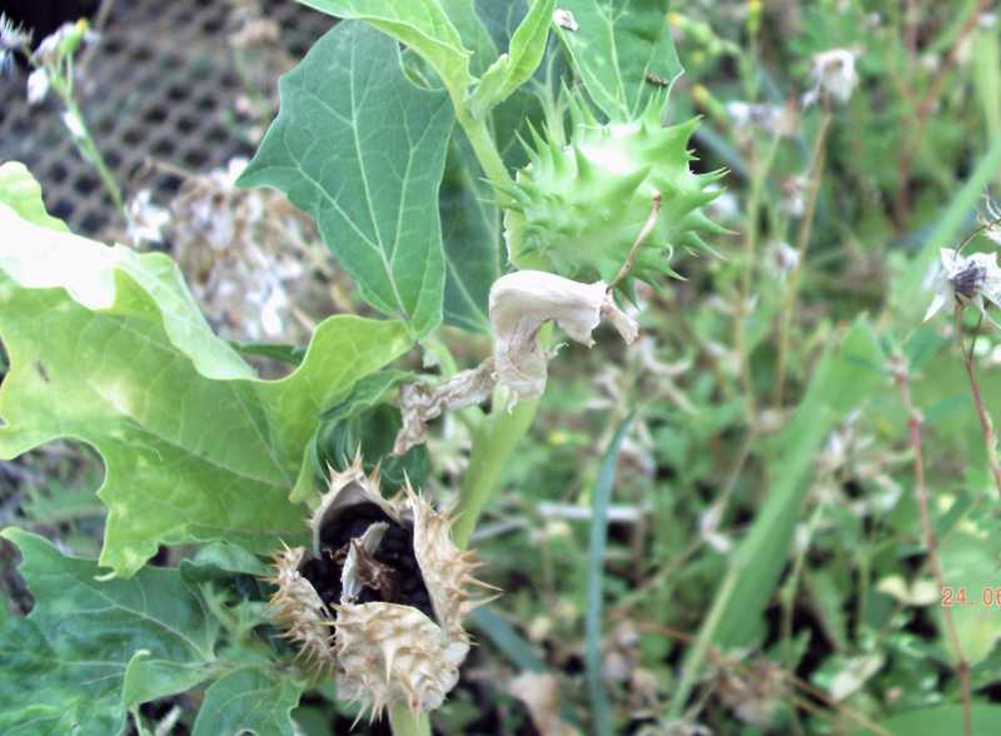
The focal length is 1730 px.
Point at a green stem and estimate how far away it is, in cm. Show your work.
Position in the image: (802, 253)
Edge pixels: (775, 406), (827, 103)
Span in the image = sqrt((827 - 775)^2 + (406 - 103)^2) = 307 px
Physical span: about 9.6 cm
Depth = focal length * physical span / span in the image = 1730 * 9.6 / 307 = 54.1 cm
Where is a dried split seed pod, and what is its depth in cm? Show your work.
Position in the image: (379, 595)
Edge pixels: (342, 472), (414, 710)
Span in the image = sqrt((414 - 342)^2 + (710 - 472)^2) = 249 px
Physical span: about 4.9 cm
Depth = focal length * physical span / span in the image = 1730 * 4.9 / 249 = 34.0 cm
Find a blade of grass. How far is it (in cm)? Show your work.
Position in the image: (785, 502)
Edge pixels: (672, 720), (867, 322)
Span in the image = sqrt((867 - 672)^2 + (720 - 322)^2) = 443 px
Physical span: about 12.8 cm
Depth = focal length * physical span / span in the image = 1730 * 12.8 / 443 = 50.0 cm
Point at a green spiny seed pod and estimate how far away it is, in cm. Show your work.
Position in the image: (607, 198)
Edge pixels: (504, 228), (720, 170)
Span in the image = sqrt((720 - 504)^2 + (228 - 170)^2) = 224 px
Physical span: about 4.3 cm
Depth = focal length * physical span / span in the image = 1730 * 4.3 / 224 = 33.2 cm
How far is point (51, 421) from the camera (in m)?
0.363
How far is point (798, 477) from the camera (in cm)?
50.1
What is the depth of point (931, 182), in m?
0.681
